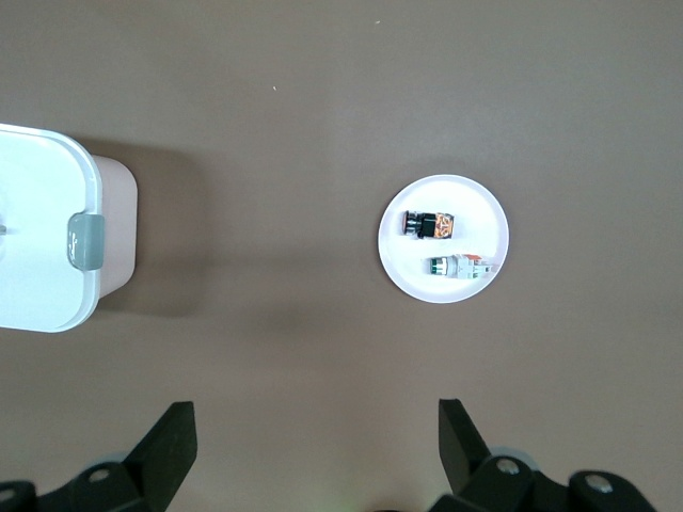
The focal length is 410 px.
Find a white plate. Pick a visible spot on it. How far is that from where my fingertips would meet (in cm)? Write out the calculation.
Where the fingertips would meet: at (316, 408), depth ≈ 16.4 cm
White plate: at (480, 226), depth ≈ 59.5 cm
Forward = object depth − fingertip depth = 59.5 − 16.4 = 43.1 cm
Right of the fingertips ≈ 20.8 cm
Down from the fingertips ≈ -10.5 cm
Straight-line distance = √(forward² + right² + down²) = √(43.1² + 20.8² + (-10.5)²) = 49.0 cm
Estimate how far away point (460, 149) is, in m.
0.584
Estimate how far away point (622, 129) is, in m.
0.568
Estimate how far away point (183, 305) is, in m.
0.641
